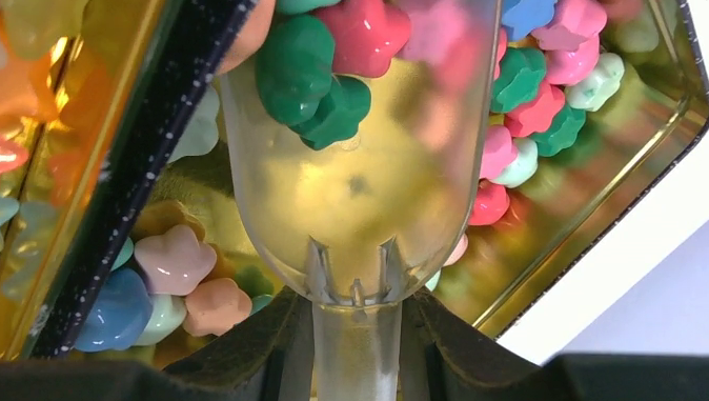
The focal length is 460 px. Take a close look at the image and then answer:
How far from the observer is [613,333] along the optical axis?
1.679 ft

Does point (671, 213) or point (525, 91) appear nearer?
point (525, 91)

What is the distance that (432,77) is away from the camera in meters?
0.115

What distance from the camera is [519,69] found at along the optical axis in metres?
0.149

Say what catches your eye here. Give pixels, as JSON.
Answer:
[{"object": "clear plastic scoop", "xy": [358, 200]}]

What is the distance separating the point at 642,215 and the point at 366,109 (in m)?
0.321

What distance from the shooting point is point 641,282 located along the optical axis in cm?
50.8

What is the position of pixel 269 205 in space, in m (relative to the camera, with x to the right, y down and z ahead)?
(-0.021, 0.001, 0.115)

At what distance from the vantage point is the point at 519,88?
0.502 ft

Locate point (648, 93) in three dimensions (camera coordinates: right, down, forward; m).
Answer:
(0.112, -0.041, 0.172)

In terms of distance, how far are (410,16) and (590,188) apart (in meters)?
0.122

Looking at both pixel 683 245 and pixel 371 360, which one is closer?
pixel 371 360

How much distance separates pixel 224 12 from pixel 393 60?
58mm

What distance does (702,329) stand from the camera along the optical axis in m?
0.464

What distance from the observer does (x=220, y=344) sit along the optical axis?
0.276ft

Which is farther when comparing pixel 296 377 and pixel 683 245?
pixel 683 245

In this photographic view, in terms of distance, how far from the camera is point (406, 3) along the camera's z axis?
11.0 cm
